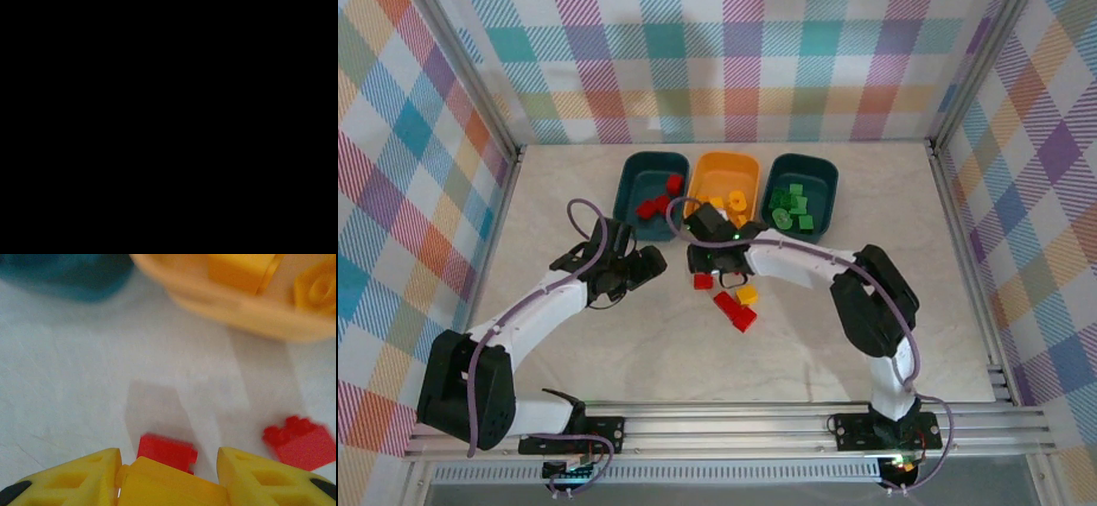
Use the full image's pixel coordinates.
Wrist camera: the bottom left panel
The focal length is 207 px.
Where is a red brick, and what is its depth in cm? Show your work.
Location: (167, 451)
Opposite edges: (139, 442), (196, 460)
Size in pixels = √((196 - 139)² + (460 - 442)²) = 60 px
Real size ≈ 4.3 cm
Distance = focal length · real size / size in pixels = 207 · 4.3 / 60 = 14.8 cm
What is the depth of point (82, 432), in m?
0.178
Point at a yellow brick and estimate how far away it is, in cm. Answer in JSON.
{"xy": [173, 487], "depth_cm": 7.3}
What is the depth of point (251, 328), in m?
0.140
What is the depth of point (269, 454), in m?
0.148
